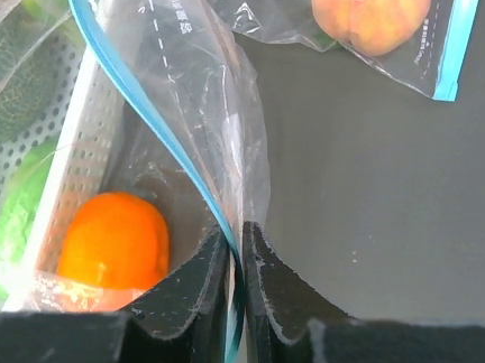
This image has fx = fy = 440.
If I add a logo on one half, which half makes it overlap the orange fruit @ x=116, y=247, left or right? left
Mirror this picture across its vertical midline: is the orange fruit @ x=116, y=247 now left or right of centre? right
